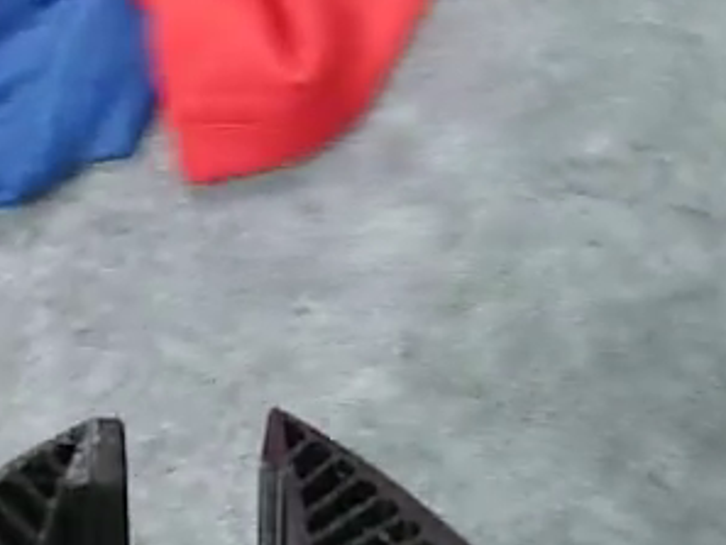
what depth is the blue shirt located at [6, 86] at 20.9 centimeters
What's the depth to the point at [529, 375]? 21.1 centimeters
What's the distance from my viewpoint to the point at [174, 152]? 21.9 centimeters
How far away from the viewer does the point at [245, 450] sit? 21.6 centimeters
